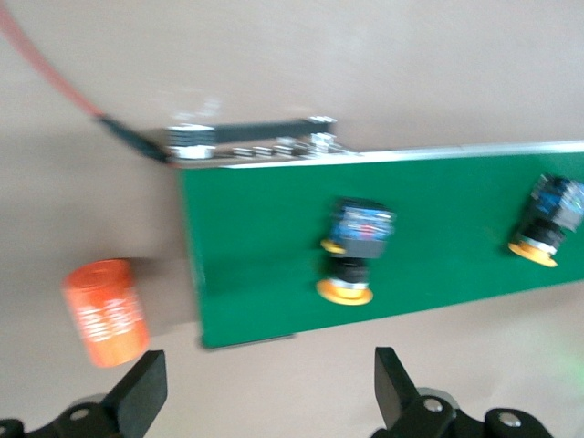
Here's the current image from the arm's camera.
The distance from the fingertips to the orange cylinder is 18.2 cm.
